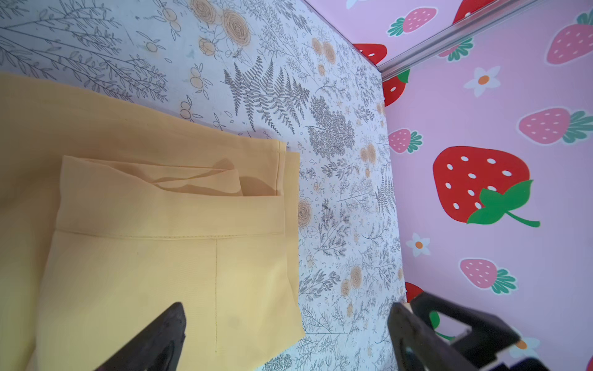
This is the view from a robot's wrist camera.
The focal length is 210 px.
how far forward along the gripper's axis is the yellow skirt @ column 144, row 257 relative to the finger tips
Measure in cm.
6.1 cm
How far across, left or right, is the yellow skirt @ column 144, row 257 from the jaws, in cm?
left by 10.9 cm
